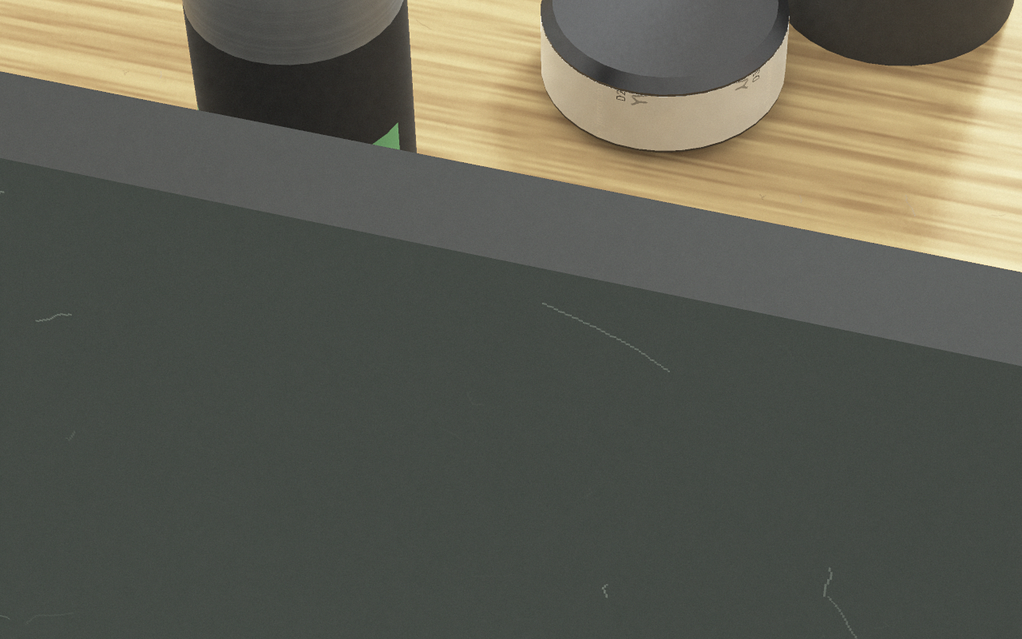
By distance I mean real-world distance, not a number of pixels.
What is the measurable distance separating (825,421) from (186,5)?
370 mm

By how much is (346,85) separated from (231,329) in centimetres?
30.5

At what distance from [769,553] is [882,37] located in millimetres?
477

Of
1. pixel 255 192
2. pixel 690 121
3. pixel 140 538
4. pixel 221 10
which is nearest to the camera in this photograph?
pixel 255 192

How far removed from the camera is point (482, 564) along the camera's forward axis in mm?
499

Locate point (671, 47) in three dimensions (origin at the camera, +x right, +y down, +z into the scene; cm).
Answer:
(5.4, -9.1, 88.5)

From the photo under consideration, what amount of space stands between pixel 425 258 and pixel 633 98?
448 millimetres

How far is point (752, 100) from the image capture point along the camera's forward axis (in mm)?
893

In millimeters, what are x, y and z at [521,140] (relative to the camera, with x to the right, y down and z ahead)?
(4, -61, 907)

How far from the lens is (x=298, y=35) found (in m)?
0.746

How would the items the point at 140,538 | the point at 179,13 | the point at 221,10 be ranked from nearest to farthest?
1. the point at 140,538
2. the point at 221,10
3. the point at 179,13

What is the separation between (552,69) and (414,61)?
0.058 meters

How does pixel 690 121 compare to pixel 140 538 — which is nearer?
pixel 140 538

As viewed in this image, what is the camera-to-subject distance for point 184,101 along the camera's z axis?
92.3 cm

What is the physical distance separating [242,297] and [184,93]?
47.5cm

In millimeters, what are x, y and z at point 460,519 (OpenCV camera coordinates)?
(-9, 37, 491)

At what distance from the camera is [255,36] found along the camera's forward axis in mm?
747

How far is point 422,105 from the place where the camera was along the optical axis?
91.9cm

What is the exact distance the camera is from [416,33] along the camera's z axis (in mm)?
944

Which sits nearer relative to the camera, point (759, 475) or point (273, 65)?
point (759, 475)

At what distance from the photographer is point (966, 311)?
16.72 inches

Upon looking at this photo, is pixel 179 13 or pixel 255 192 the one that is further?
pixel 179 13

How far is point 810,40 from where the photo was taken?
937 millimetres
